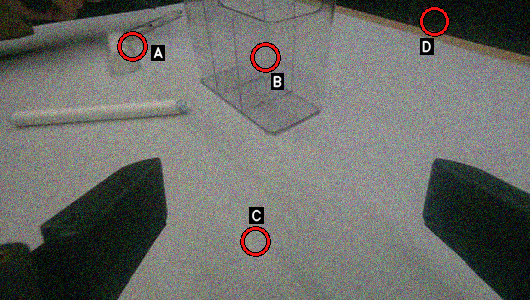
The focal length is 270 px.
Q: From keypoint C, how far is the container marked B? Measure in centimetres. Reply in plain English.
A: They're about 11.5 centimetres apart.
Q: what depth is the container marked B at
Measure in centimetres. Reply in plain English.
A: I'd estimate 17.7 centimetres.
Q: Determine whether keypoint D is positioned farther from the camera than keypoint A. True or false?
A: true
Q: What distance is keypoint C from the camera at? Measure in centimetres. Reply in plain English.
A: 15.0 centimetres.
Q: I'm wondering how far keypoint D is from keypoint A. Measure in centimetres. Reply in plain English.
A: Looks like 196.6 centimetres.
